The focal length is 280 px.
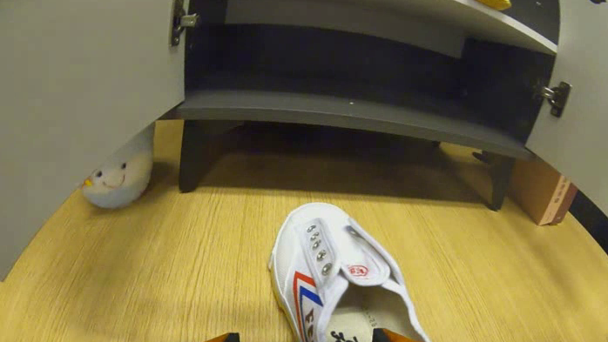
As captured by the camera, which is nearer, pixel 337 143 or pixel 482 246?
pixel 482 246

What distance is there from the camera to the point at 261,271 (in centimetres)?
24.7

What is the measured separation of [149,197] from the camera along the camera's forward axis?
0.329 metres

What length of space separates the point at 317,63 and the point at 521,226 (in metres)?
0.498

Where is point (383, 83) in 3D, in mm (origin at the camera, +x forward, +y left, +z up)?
(522, -157, 204)

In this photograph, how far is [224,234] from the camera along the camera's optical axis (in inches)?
11.22

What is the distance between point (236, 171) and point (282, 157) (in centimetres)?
8.7

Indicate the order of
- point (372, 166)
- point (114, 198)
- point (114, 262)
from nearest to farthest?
1. point (114, 262)
2. point (114, 198)
3. point (372, 166)

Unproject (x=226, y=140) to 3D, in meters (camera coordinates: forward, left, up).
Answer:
(0.490, 0.140, 0.066)

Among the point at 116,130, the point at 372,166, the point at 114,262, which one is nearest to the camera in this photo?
the point at 116,130

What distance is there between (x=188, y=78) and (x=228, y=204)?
192 mm

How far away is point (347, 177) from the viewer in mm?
415

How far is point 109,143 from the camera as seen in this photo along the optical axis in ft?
0.493

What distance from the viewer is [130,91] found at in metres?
0.169

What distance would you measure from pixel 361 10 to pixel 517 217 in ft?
1.692

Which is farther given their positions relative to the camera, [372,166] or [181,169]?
[372,166]

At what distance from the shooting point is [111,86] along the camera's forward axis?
0.144 metres

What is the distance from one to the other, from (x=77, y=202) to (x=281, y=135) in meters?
0.380

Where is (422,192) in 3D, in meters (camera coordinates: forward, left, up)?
(0.406, -0.184, -0.034)

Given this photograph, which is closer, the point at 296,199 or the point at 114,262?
the point at 114,262

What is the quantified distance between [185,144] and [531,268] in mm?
502

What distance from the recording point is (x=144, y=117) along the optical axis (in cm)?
19.6

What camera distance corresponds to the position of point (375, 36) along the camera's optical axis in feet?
1.568
